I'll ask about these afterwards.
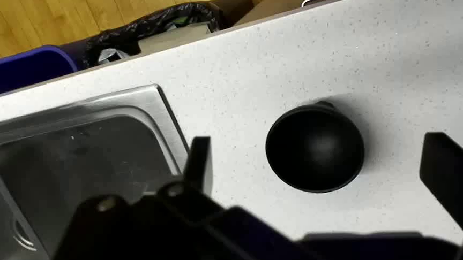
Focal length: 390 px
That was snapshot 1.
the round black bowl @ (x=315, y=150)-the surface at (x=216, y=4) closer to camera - The round black bowl @ (x=315, y=150)
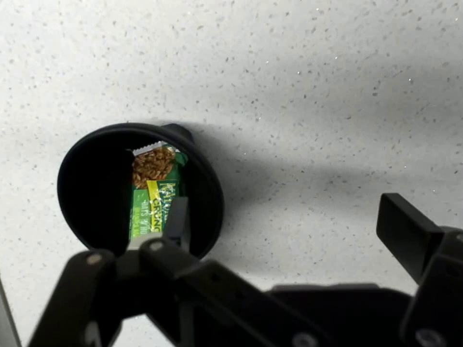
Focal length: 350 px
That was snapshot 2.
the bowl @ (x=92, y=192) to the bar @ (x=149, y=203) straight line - 5 centimeters
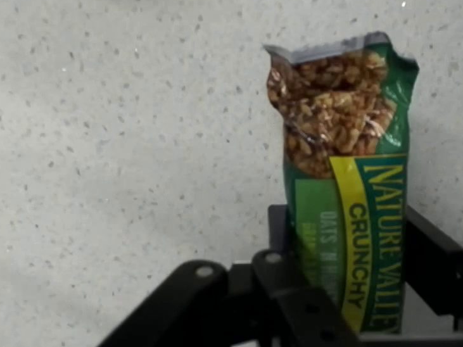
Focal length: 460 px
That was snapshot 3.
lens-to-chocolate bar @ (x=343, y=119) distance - 14 centimeters
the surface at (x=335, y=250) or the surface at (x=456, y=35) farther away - The surface at (x=456, y=35)
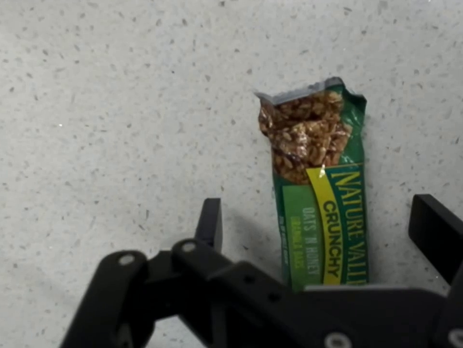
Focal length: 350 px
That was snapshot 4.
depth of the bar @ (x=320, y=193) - 16 centimeters
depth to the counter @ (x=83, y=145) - 20 centimeters
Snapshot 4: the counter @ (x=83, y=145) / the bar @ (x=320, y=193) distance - 13 centimeters
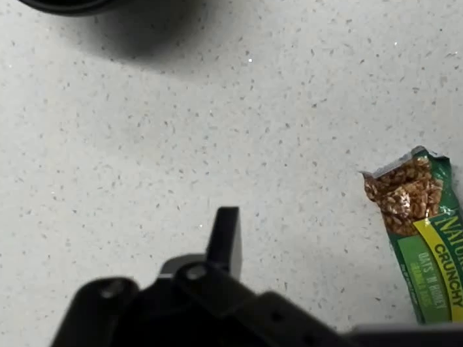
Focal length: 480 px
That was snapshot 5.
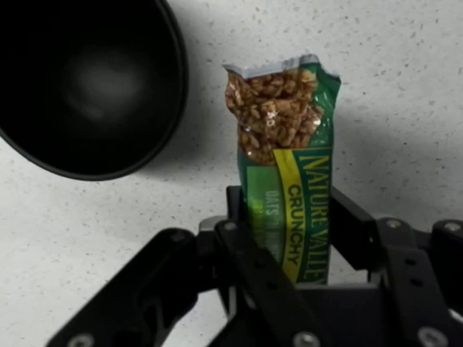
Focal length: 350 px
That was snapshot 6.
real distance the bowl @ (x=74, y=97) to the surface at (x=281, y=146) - 16 centimeters
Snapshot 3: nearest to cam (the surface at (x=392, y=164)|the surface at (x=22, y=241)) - The surface at (x=392, y=164)
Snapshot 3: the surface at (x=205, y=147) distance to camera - 23 centimeters
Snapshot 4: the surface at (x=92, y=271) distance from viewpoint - 21 centimeters
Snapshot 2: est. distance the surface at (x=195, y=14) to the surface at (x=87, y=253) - 21 centimeters
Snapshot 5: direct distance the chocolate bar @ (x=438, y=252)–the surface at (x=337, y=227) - 6 centimeters
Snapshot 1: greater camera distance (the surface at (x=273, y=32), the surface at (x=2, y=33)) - The surface at (x=2, y=33)
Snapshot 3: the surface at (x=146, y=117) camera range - 23 centimeters
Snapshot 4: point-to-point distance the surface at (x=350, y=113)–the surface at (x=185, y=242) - 10 centimeters
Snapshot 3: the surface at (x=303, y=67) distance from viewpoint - 14 centimeters
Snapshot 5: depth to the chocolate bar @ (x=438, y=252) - 25 centimeters
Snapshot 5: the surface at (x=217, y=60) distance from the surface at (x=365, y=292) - 17 centimeters
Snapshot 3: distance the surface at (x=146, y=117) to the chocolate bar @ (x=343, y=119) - 11 centimeters
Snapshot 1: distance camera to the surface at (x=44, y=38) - 170 centimeters
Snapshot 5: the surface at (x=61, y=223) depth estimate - 35 centimeters
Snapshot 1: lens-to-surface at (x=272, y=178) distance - 60 centimeters
